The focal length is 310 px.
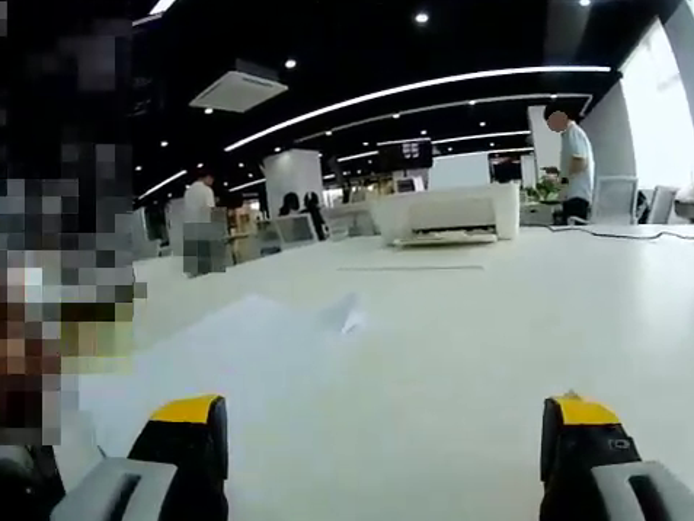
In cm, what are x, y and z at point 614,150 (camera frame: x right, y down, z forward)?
(417.6, -180.9, 323.5)

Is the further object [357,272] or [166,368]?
[357,272]

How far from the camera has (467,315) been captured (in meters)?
0.291

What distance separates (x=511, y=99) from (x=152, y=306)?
18.956 ft

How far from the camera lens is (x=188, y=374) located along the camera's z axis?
23.8 cm

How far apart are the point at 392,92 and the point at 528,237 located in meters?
4.048

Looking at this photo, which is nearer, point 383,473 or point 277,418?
point 383,473

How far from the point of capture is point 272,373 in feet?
0.759

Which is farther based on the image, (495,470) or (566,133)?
(566,133)

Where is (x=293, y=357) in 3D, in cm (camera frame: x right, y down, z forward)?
(-4.8, 8.4, 25.7)

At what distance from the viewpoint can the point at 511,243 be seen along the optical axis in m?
0.653

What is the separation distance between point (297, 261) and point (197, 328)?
501mm

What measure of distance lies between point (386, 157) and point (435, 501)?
11.279 feet

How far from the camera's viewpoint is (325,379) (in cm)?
21.4

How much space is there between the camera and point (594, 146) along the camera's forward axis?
4.043 meters

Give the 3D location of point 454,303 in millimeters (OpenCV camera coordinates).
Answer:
(123, 50, 334)

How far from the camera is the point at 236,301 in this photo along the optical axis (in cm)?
48.8

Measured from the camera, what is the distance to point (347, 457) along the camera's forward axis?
132 mm

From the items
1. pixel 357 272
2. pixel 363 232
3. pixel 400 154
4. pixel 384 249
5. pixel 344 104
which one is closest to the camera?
pixel 357 272

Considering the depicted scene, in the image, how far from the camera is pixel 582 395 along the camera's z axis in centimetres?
12.7

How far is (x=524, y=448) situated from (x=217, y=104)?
410.4 centimetres

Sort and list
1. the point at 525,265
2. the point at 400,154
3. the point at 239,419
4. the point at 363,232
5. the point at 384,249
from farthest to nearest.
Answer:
1. the point at 400,154
2. the point at 363,232
3. the point at 384,249
4. the point at 525,265
5. the point at 239,419

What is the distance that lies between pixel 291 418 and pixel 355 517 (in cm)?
8.7
